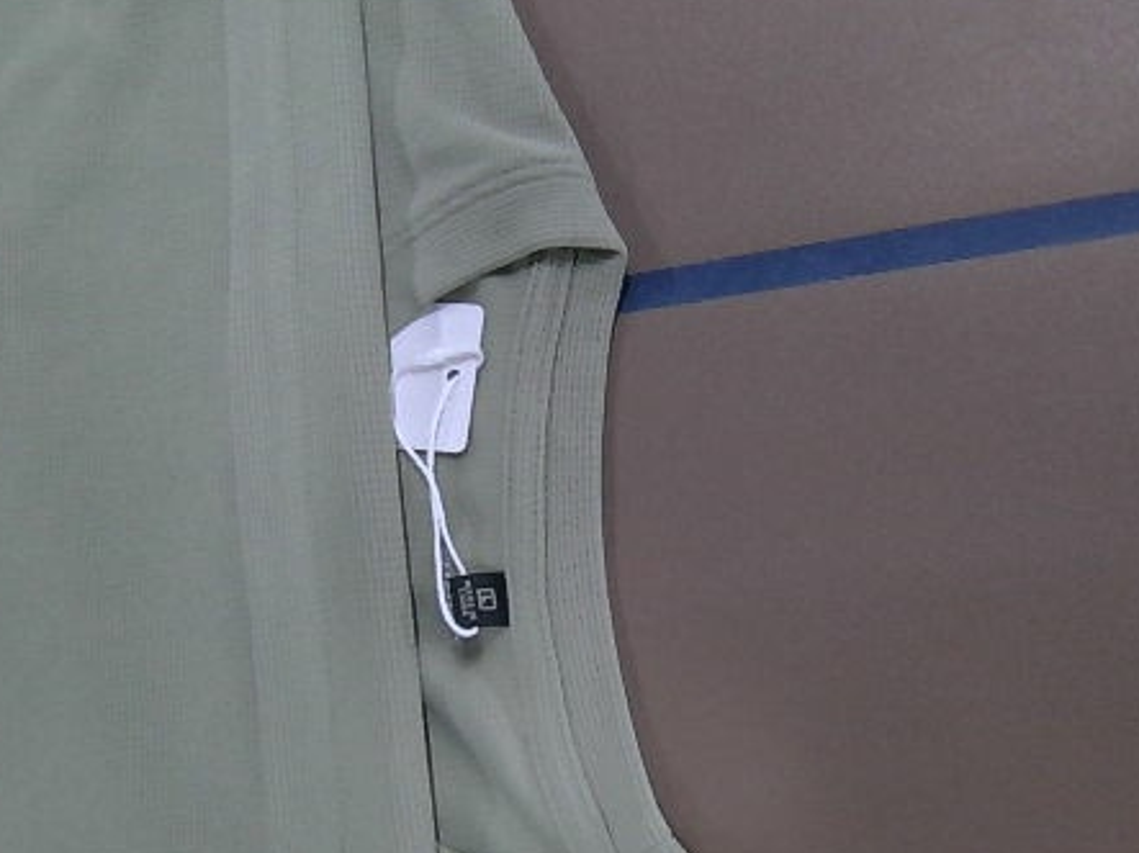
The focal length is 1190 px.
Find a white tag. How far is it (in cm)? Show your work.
Position in the image: (440, 345)
Opposite edges: (392, 377), (474, 377)
Size in pixels = 474 − 392 = 82 px
Physical size ≈ 2.3 cm
Distance from the camera = focal length × physical size / size in pixels = 1190 × 2.3 / 82 = 33.4 cm
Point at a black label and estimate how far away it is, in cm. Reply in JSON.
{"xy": [474, 592], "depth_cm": 30.3}
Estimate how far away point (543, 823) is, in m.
0.30
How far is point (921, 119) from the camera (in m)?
0.29
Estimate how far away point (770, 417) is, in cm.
29.1
